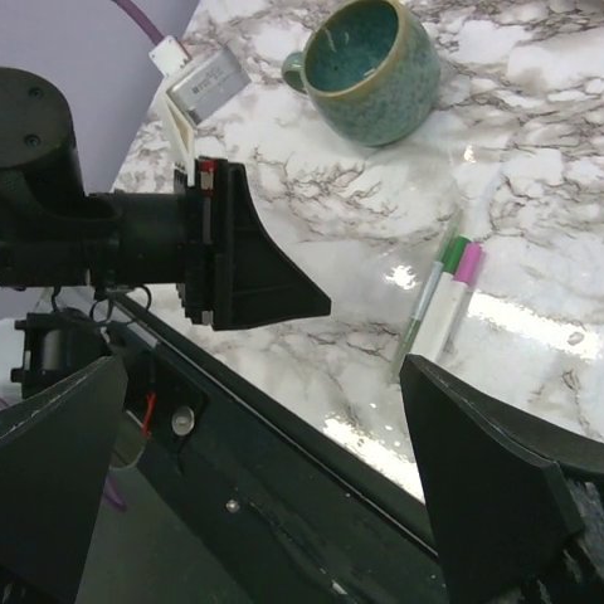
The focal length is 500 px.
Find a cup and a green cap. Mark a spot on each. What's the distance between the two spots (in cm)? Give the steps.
Cup: pixel (391, 68), depth ≈ 36.6 cm
Green cap: pixel (458, 246), depth ≈ 37.5 cm
Offset in the image plane ≈ 14.1 cm
Depth offset = 37.5 - 36.6 = 0.9 cm
Distance = √(offset in the image plane² + depth offset²) = √(14.1² + 0.9²) = 14.1 cm
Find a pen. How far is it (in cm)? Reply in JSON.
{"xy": [430, 327], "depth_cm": 37.1}
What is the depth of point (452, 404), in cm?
10.5
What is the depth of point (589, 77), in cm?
35.8
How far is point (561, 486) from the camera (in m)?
0.064
